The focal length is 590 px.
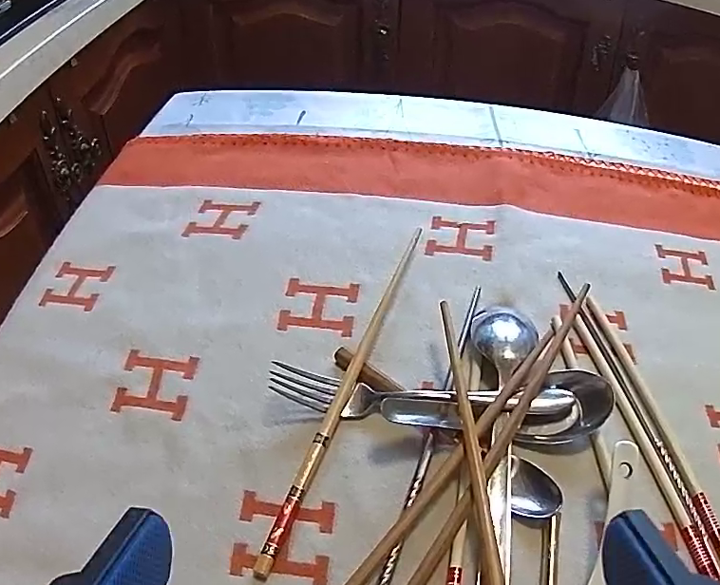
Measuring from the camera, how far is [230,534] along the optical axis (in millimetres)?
257

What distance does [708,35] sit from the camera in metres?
0.81

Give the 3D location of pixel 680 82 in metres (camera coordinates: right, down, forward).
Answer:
(0.561, -0.388, 0.881)

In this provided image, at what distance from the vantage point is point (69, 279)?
0.39 metres

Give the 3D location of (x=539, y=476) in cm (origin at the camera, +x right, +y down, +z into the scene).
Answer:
(8.9, 9.0, 27.0)

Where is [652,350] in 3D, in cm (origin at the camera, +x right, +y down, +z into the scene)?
(18.5, 3.4, 33.7)

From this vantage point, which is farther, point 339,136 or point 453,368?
point 339,136

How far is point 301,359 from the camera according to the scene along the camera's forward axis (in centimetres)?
33.4

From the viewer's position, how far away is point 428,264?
39.1 centimetres

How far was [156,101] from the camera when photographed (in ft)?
2.74

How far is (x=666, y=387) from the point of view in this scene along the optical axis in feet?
1.04

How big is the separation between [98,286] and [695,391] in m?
0.40

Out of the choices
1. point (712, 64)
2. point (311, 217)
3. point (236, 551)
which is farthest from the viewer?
point (712, 64)

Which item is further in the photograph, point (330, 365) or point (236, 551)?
point (330, 365)

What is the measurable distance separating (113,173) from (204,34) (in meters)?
0.54

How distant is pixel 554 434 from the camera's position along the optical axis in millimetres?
285

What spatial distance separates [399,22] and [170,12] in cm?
36.9

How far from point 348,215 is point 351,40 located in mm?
594

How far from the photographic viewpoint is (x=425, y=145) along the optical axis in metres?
0.50

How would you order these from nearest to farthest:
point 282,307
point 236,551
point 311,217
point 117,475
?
point 236,551, point 117,475, point 282,307, point 311,217

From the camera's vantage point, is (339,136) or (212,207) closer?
(212,207)

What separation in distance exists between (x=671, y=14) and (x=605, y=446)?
0.85 m

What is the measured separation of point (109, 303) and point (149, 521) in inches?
11.65
